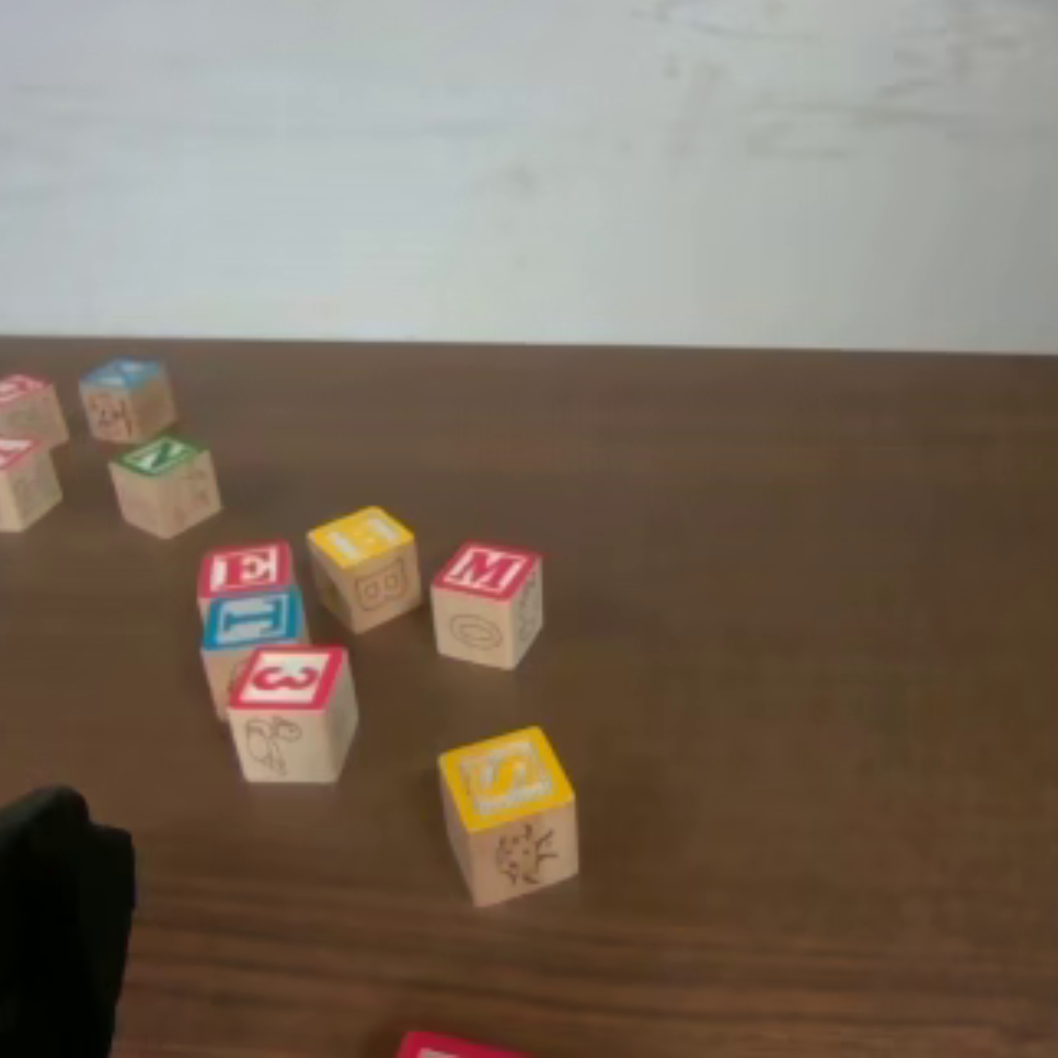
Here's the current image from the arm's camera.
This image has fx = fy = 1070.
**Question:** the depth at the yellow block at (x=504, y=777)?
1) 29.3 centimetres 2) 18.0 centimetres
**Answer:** 1

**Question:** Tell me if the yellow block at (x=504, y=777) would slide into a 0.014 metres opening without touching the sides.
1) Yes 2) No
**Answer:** 2

